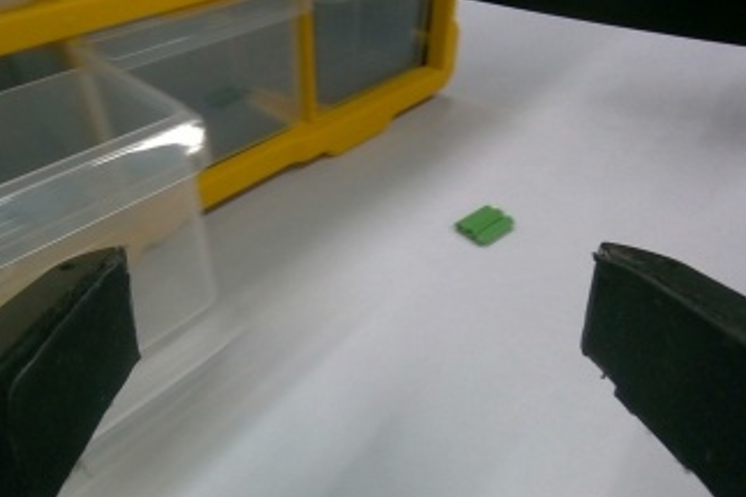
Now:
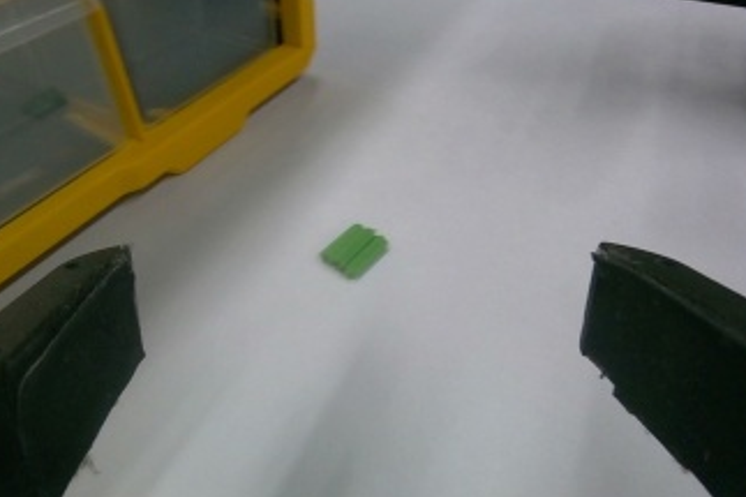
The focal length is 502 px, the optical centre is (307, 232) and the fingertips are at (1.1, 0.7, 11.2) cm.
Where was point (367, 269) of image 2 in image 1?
[495, 240]
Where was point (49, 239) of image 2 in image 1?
[234, 186]
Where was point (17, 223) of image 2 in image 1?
[214, 169]
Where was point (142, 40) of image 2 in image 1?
[326, 43]
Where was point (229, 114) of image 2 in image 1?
[379, 114]
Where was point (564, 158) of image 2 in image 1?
[682, 177]
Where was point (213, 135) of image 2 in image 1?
[363, 129]
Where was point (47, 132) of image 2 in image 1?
[232, 112]
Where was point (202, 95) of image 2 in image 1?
[357, 97]
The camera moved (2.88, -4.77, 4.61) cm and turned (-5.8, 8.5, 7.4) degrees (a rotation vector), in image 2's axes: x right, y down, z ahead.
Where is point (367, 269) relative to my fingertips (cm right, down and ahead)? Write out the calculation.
Same point in image 1: (495, 240)
Lens distortion: small
Without the rotation = (495, 240) rotated by (5.8, -8.5, -7.4) degrees = (411, 171)
Disparity in y = 171 − 269 = -98 px
Pixels from centre = 171 − 232 = -61 px
Depth = (focal length × move down − pixels from centre × move ahead) / disparity = (502 × (-4.77) − (-61) × 4.61) / (-98) = (-2394.54 − (-281.21)) / (-98) = -2113.33 / (-98) = 21.6 cm
Right of the camera = (x − centre x) × depth / focal length = (367 − 307) × 21.6 / 502 = 2.6 cm
Down from the camera = (y − centre y) × depth / focal length = (269 − 232) × 21.6 / 502 = 1.6 cm
From the fingertips = (right, down, depth) − fingertips = (2.6, 1.6, 21.6) − (1.1, 0.7, 11.2) = (1.5, 0.9, 10.4) cm
Between the fingers? no
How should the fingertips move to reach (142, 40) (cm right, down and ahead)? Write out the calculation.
Same point in image 1: (326, 43)
Lens distortion: small
Without the rotation = (326, 43) rotated by (5.8, -8.5, -7.4) degrees = (221, -16)
Disparity in x = 221 − 142 = 79 px
Pixels from centre = 221 − 307 = -86 px
Depth = (focal length × move right − pixels from centre × move ahead) / disparity = (502 × 2.88 − (-86) × 4.61) / 79 = (1445.76 − (-396.46)) / 79 = 1842.22 / 79 = 23.3 cm
Right of the camera = (x − centre x) × depth / focal length = (142 − 307) × 23.3 / 502 = -7.7 cm
Down from the camera = (y − centre y) × depth / focal length = (40 − 232) × 23.3 / 502 = -8.9 cm
From the fingertips = (right, down, depth) − fingertips = (-7.7, -8.9, 23.3) − (1.1, 0.7, 11.2) = (-8.8, -9.6, 12.1) cm
Between the fingers? no
